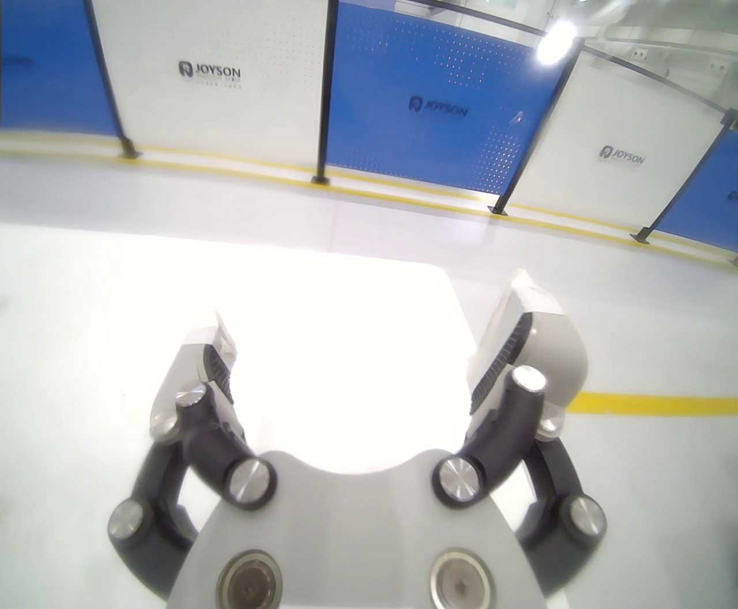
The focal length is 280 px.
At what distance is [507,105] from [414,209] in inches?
37.52

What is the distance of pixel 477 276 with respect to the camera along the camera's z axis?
1.326 meters

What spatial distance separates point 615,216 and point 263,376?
10.114ft

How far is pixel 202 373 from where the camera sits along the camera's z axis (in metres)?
0.088

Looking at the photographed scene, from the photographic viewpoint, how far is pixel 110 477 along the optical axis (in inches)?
8.19

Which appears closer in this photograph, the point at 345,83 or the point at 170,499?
the point at 170,499

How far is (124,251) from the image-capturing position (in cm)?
39.1

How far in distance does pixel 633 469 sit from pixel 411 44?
7.120 feet

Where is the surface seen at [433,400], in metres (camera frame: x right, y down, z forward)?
(0.075, 0.119, 0.303)

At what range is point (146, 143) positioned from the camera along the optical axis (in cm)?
191.6

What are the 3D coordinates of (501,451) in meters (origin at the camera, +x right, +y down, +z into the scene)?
(0.033, 0.039, 0.066)

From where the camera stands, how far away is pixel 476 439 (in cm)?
6.9

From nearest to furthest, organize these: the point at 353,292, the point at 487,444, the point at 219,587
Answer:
the point at 219,587, the point at 487,444, the point at 353,292

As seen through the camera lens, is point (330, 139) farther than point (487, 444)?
Yes

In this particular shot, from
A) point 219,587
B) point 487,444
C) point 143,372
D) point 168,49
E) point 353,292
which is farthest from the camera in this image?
point 168,49

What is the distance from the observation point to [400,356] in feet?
1.109

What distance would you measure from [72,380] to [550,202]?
2.812 m

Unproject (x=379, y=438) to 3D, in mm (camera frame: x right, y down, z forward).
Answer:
(13, 142, 267)

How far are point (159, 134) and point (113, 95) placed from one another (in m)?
0.347

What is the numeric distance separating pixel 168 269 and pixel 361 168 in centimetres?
195.7

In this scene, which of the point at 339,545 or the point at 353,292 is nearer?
the point at 339,545

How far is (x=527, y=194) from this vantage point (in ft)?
7.205

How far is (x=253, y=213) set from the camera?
137.3 centimetres
